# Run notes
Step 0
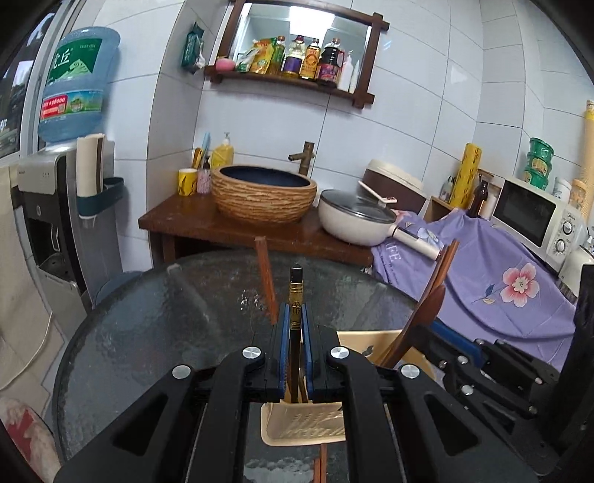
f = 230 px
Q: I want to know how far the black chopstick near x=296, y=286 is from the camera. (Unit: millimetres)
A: 121 millimetres.
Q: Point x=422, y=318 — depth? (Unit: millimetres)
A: 146 millimetres.
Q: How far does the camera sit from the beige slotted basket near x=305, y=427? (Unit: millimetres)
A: 160 millimetres.
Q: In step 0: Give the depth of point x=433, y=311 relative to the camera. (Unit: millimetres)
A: 141 millimetres.
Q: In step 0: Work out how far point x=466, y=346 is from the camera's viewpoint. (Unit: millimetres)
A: 111 millimetres.
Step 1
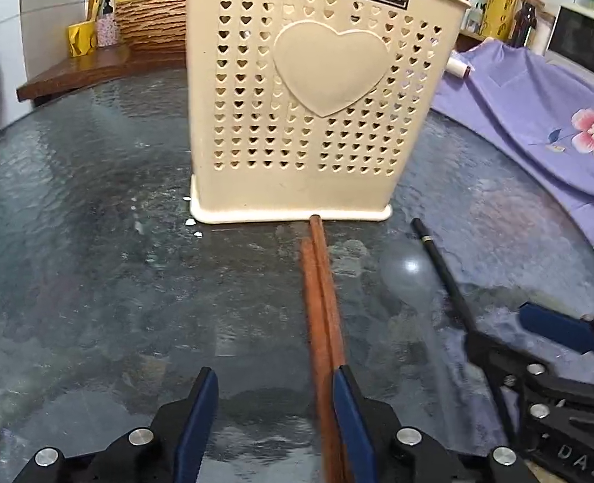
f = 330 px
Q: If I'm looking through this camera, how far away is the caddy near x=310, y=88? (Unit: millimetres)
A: 149 millimetres.
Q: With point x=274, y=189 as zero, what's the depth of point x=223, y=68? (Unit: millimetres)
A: -57 millimetres.
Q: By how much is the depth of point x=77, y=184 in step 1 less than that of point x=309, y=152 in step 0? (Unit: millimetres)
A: 692 millimetres.
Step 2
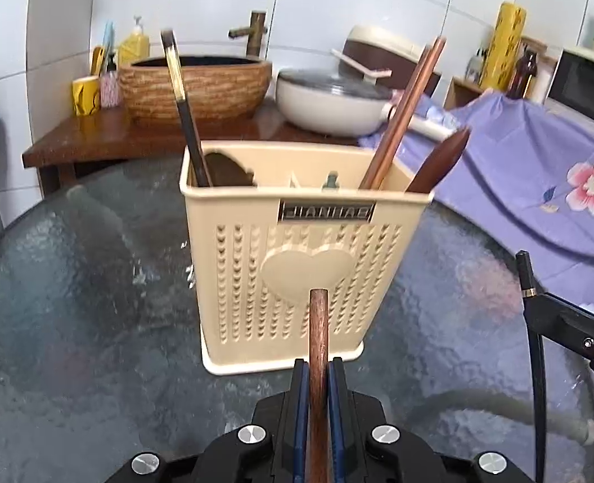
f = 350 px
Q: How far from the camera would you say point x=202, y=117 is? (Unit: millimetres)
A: 704 millimetres.
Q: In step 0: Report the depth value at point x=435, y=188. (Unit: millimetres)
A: 1085 millimetres.
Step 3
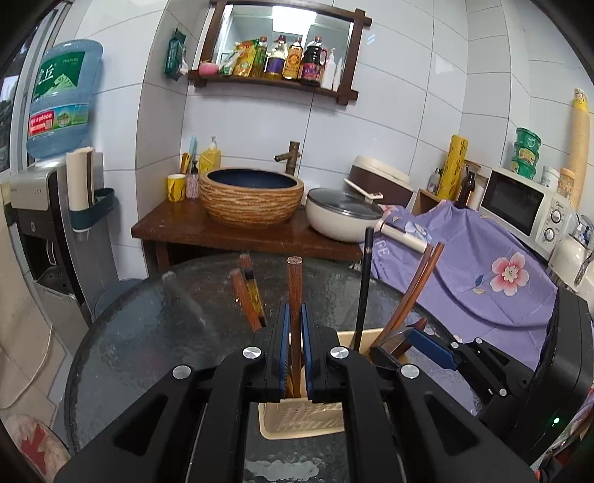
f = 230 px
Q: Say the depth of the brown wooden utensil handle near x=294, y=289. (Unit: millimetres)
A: 133 millimetres.
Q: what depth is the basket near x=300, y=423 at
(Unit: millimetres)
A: 191 millimetres.
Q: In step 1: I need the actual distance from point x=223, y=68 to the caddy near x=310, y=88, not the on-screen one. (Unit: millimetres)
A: 42 millimetres.
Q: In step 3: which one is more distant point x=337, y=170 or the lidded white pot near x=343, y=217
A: Point x=337, y=170.
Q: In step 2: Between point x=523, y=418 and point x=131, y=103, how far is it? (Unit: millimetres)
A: 876 millimetres.
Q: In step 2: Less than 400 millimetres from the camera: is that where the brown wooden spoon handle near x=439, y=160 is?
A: Yes.
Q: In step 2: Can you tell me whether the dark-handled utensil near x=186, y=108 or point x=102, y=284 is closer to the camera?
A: The dark-handled utensil near x=186, y=108.
